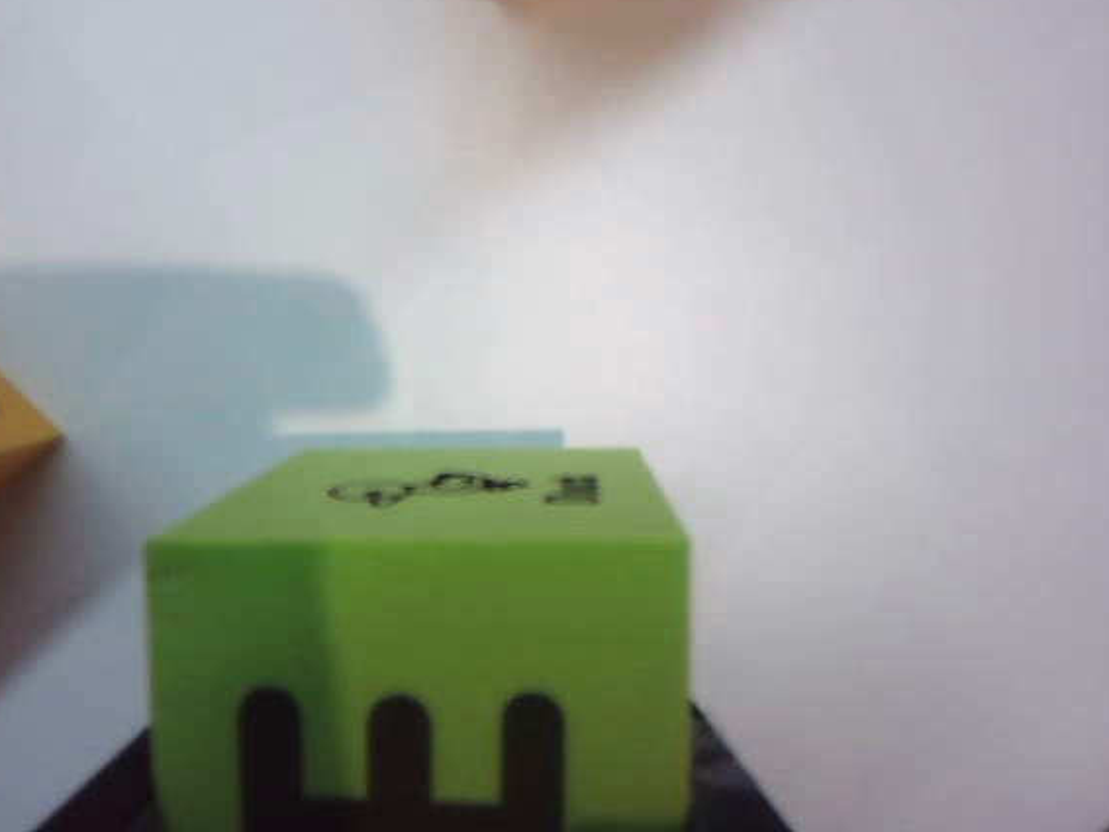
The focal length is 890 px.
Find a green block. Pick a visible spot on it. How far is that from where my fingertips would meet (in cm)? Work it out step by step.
Where the fingertips would meet: pixel (437, 720), depth ≈ 9.5 cm
Green block: pixel (461, 582), depth ≈ 8.2 cm
Forward = object depth − fingertip depth = 8.2 − 9.5 = -1.3 cm
Right of the fingertips ≈ 0.3 cm
Down from the fingertips ≈ -1.8 cm
Total distance = √(forward² + right² + down²) = √((-1.3)² + 0.3² + (-1.8)²) = 2.2 cm
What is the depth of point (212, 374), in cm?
15.8
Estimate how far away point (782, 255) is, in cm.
16.5
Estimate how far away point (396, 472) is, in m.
0.12
